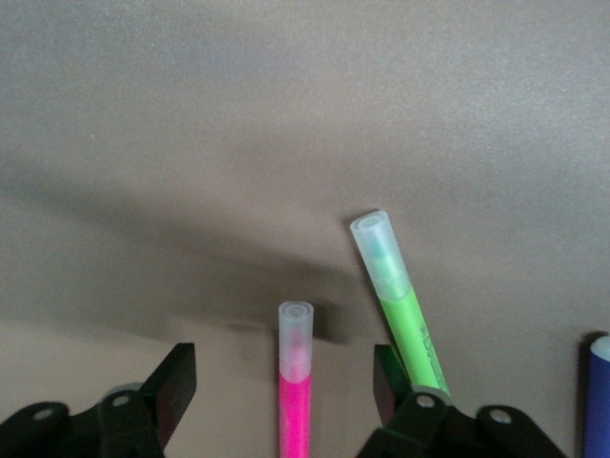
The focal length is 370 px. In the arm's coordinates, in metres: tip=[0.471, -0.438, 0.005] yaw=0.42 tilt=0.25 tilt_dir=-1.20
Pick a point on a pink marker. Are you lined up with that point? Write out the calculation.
Pink marker: at (296, 411)
Going straight down, the gripper lands at: (285, 365)
Error right in the picture ~ 0.004 m
Error up in the picture ~ -0.029 m
Picture right, in the arm's axes = (cos(yaw), sin(yaw)) = (cos(0.42), sin(0.42)) = (0.913, 0.408)
Picture up, in the arm's axes = (-sin(yaw), cos(yaw)) = (-0.408, 0.913)
Move = error right * picture right + error up * picture up = 0.004 * (0.913, 0.408) + (-0.029) * (-0.408, 0.913) = (0.015, -0.025) m
Goal = tip + move = (0.471, -0.438) + (0.015, -0.025) = (0.486, -0.463) m
Distance to move = sqrt(0.015**2 + (-0.025)**2) = 0.029 m
Lined up (within 0.02 m)? 0.029 >= 0.02, so no
